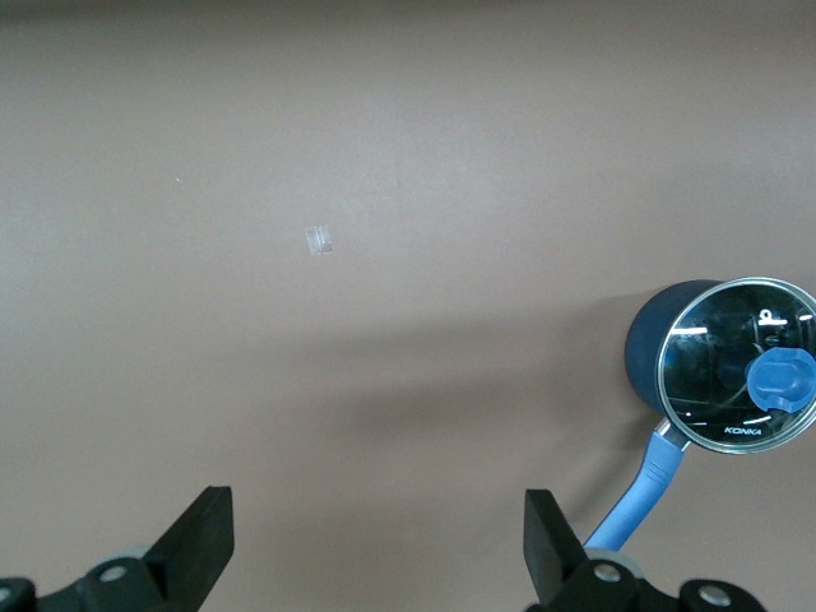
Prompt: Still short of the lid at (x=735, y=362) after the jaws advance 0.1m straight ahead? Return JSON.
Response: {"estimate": true}

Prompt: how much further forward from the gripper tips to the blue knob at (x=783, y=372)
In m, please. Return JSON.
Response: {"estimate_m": 0.255}

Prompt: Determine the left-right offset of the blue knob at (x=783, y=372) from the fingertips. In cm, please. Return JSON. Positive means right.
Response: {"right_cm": 32.8}

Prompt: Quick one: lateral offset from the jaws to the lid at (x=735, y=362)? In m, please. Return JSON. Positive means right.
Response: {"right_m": 0.312}

